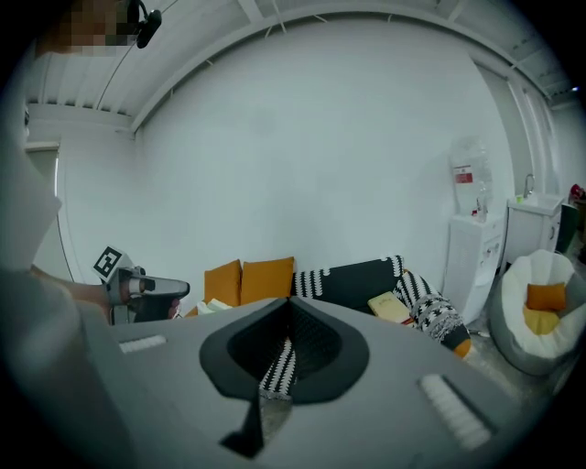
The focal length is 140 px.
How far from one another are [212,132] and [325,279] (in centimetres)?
156.7

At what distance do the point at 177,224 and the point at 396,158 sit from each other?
2.115m

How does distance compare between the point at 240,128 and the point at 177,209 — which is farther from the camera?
the point at 177,209

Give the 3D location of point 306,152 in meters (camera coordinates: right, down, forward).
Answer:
(0.111, -0.551, 0.863)

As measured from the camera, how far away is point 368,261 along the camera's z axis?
91.9 cm

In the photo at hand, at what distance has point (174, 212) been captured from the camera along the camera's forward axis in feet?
4.206

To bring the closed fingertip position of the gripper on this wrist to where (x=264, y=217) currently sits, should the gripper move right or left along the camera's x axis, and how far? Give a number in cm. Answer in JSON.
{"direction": "left", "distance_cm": 19.2}

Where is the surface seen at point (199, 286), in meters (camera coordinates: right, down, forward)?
(-1.099, 0.645, 1.438)

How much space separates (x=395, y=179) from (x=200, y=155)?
1.604 metres

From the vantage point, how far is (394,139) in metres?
0.697

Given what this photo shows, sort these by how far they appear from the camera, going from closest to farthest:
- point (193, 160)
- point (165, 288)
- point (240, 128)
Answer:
1. point (165, 288)
2. point (240, 128)
3. point (193, 160)

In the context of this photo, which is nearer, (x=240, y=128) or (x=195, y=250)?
(x=240, y=128)

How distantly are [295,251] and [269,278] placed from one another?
0.286 m

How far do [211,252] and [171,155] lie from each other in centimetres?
118.5

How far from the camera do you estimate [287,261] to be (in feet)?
3.494

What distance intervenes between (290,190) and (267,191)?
17.3cm

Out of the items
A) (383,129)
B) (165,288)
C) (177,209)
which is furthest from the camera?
(177,209)

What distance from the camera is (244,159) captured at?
971 mm

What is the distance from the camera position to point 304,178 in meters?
0.911

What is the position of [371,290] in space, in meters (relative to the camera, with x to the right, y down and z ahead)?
(0.578, 0.411, 0.859)

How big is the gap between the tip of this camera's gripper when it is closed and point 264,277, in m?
1.006

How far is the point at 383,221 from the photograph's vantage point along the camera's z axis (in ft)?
2.787

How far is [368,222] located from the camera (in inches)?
34.53

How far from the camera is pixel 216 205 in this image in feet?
3.683

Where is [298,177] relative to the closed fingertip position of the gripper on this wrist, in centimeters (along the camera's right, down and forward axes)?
(6.9, -44.0, 81.1)

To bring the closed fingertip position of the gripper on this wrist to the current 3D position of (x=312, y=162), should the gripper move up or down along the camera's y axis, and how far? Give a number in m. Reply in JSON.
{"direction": "up", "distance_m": 0.531}

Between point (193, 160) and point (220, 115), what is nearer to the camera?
point (220, 115)
